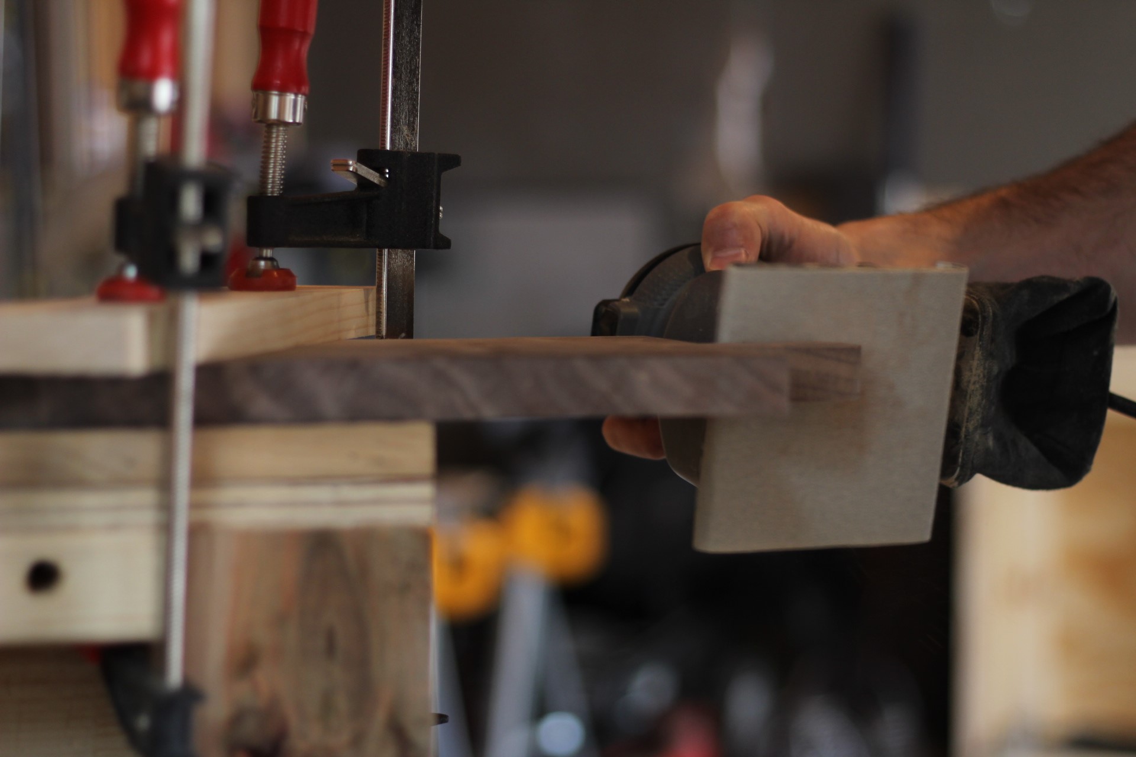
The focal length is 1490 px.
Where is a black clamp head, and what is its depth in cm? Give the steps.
Pixel: (364, 209)
Endpoints: (248, 229), (459, 164)
Apparent span = sqrt((459 - 248)**2 + (229 - 164)**2) = 221 px
Physical span ~ 10.0 cm
Distance = focal length * physical span / apparent span = 1490 * 10.0 / 221 = 67.4 cm
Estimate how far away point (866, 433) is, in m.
0.595
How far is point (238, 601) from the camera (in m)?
0.524
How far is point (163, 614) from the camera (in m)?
0.508
